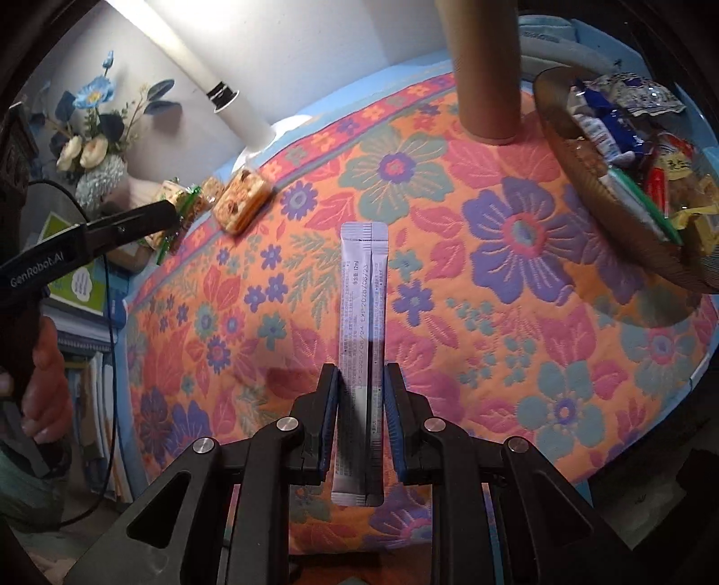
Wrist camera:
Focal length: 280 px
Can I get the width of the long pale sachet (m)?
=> 0.020 meters
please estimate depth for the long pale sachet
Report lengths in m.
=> 0.122 meters
